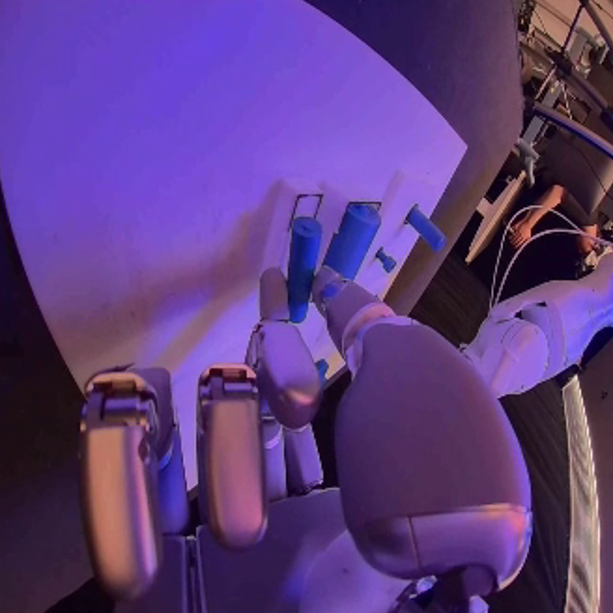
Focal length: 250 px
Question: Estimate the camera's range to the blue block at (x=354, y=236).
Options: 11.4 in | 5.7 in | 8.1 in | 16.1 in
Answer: 5.7 in

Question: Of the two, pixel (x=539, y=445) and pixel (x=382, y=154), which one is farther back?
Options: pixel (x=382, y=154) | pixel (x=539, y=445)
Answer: pixel (x=539, y=445)

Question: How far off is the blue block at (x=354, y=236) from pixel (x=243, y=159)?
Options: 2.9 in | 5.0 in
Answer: 2.9 in

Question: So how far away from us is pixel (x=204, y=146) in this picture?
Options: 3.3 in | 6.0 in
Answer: 3.3 in

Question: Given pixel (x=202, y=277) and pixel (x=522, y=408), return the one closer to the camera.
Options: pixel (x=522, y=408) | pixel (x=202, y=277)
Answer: pixel (x=202, y=277)

